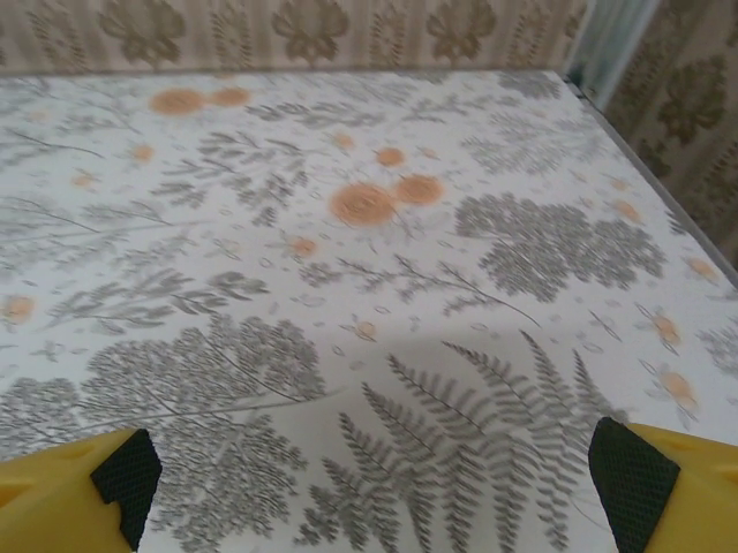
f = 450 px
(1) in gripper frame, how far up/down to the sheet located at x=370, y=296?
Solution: 4.2 cm down.
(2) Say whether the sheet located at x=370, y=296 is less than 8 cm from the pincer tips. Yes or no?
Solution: No.
